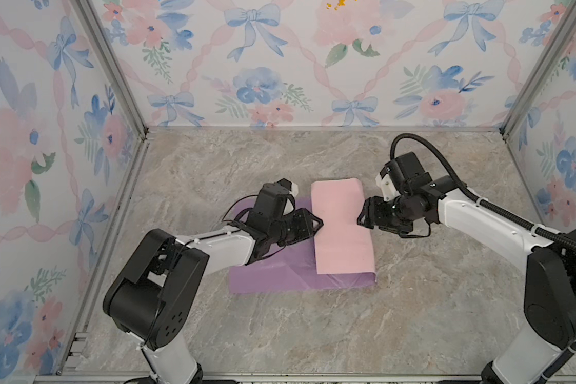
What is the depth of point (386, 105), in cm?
122.5
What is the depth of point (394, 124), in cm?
128.5
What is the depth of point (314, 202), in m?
0.98
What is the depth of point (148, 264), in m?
0.50
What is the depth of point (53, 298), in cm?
83.7
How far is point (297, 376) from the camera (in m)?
0.81
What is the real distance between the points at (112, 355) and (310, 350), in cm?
41.8
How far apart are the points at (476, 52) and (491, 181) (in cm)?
37.5
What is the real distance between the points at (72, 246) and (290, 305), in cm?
53.7
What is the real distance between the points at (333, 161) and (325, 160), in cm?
2.5
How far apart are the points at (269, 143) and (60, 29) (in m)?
0.61
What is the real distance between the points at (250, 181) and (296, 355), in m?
0.49
